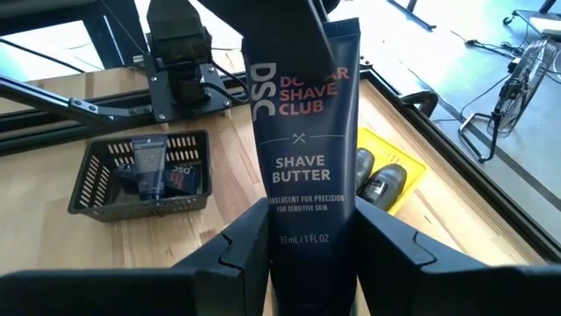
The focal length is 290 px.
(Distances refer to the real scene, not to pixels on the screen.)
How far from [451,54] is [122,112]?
2.80 metres

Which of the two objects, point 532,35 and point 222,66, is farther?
point 532,35

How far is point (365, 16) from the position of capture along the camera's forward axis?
2.85 meters

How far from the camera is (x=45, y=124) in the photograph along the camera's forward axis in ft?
1.48

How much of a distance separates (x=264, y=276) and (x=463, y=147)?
1.97 meters

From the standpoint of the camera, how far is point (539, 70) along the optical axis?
1.48 meters

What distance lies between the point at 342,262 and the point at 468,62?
2.93 m

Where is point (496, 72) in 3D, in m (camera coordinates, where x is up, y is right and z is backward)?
(0.712, 1.759, -2.337)

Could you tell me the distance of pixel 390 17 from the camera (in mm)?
2884

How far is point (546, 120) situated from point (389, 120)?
2183 millimetres

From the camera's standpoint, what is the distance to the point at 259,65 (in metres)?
0.09

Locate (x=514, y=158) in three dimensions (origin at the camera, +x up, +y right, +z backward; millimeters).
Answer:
(-5, 1384, -1697)

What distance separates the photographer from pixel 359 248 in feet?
0.29

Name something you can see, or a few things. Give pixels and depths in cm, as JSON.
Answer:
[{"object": "dark navy shave-butter tube", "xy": [301, 140], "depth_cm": 8.6}]

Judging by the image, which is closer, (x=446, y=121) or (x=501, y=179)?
(x=501, y=179)

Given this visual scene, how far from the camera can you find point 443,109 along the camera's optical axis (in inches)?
77.39

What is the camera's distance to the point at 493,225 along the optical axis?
0.40 m
